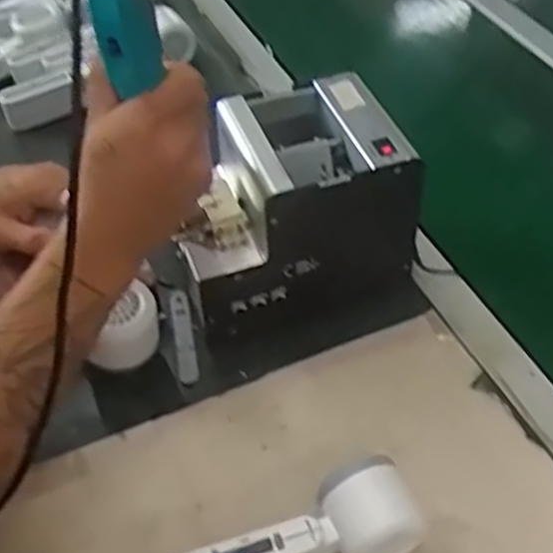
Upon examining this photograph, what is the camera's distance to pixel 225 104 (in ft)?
1.99

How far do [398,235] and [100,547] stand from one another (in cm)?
31.6

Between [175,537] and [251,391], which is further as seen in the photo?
[251,391]

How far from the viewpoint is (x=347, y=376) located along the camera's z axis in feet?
2.02

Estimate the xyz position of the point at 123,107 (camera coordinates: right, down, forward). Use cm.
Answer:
(-9.7, -10.8, 51.4)

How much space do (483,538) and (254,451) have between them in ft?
0.57

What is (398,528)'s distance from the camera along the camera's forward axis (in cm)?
47.3

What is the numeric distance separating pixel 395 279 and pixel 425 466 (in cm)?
16.8

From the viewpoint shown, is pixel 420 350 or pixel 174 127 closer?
pixel 174 127

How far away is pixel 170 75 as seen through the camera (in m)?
0.50

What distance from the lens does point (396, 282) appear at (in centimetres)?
65.6

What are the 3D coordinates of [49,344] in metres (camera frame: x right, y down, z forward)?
(-0.137, 0.042, 0.490)

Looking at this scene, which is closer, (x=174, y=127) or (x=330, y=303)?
(x=174, y=127)

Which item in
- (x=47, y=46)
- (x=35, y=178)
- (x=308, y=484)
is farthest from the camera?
(x=47, y=46)

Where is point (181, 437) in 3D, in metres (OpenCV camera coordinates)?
(-0.070, 0.119, 0.583)

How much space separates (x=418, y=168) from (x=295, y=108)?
127mm

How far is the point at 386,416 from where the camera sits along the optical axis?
586mm

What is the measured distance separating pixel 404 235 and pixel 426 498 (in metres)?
0.21

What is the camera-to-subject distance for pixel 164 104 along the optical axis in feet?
1.66

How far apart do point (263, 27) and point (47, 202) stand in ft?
1.86

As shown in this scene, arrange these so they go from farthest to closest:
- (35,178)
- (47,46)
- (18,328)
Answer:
(47,46), (35,178), (18,328)

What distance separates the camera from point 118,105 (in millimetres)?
514

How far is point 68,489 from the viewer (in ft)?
1.82
